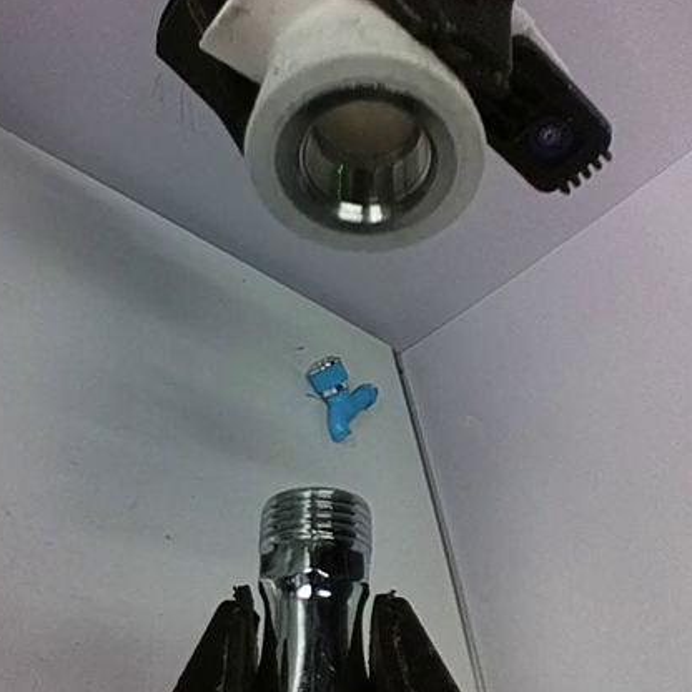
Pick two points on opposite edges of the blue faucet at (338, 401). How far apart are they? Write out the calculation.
True span ≈ 6.9 cm
Opposite edges: (307, 376), (357, 416)
Span in the image = √((357 - 307)² + (416 - 376)²) = 64 px
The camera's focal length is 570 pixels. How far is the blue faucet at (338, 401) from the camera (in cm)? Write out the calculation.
Depth = focal length · true span / span in the image = 570 · 6.9 / 64 = 61.5 cm
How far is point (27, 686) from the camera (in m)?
0.247
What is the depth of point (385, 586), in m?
0.517
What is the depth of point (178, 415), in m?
0.452
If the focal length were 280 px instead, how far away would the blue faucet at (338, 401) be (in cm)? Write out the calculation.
Depth = focal length · true span / span in the image = 280 · 6.9 / 64 = 30.2 cm
